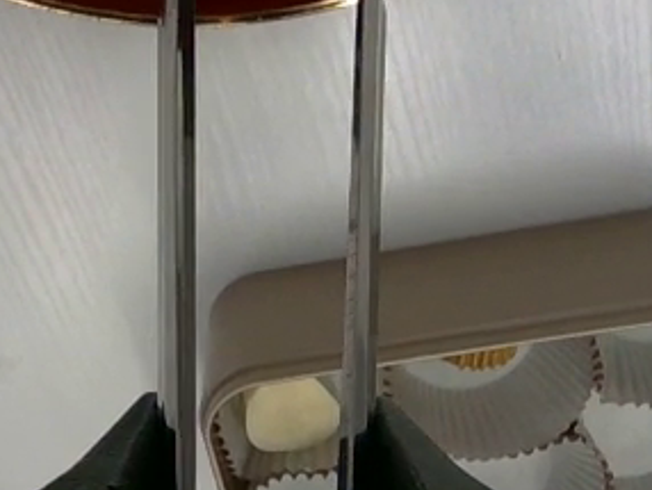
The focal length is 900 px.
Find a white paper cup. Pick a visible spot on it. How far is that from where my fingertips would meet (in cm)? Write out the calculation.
Where the fingertips would meet: at (264, 415), depth ~ 14.9 cm
White paper cup: at (507, 413), depth ~ 31.2 cm
Ahead = object depth - fingertip depth = 31.2 - 14.9 = 16.3 cm
Right of the fingertips ~ 8.1 cm
Down from the fingertips ~ 1.9 cm
Distance = sqrt(ahead**2 + right**2 + down**2) = sqrt(16.3**2 + 8.1**2 + 1.9**2) = 18.3 cm
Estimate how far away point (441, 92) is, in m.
0.27
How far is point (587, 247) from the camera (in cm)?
28.0
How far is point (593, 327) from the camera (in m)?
0.24
